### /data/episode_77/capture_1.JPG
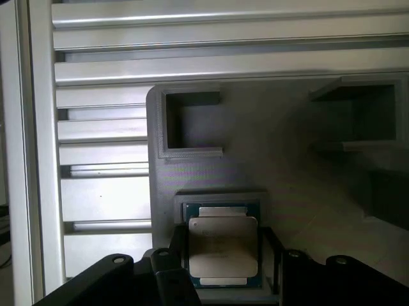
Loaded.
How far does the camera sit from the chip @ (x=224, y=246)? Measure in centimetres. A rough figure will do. 15
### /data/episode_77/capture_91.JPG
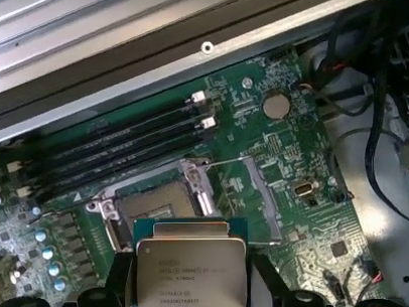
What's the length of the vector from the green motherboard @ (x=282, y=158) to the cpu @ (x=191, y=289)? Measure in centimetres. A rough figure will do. 19
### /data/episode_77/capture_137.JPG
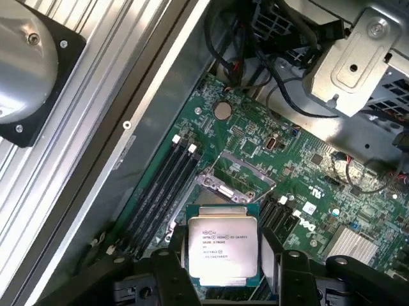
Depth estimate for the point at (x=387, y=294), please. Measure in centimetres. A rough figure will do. 8
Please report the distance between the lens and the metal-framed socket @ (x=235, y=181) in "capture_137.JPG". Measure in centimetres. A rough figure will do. 29
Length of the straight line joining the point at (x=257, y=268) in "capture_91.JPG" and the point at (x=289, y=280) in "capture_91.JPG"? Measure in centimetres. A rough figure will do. 20
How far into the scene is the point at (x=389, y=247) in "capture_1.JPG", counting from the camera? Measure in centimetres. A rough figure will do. 16
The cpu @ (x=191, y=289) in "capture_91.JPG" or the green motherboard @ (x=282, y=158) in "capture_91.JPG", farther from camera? green motherboard
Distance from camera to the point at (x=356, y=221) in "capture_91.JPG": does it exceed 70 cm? no
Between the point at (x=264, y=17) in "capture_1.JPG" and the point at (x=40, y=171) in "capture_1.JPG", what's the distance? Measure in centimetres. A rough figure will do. 19
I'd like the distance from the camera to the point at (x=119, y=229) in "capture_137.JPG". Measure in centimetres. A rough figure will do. 30
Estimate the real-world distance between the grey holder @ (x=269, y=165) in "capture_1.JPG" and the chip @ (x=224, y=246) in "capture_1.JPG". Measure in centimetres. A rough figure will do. 6
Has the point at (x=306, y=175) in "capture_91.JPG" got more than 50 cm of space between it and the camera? no
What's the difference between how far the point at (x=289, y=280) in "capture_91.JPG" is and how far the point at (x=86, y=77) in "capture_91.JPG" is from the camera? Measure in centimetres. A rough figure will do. 17
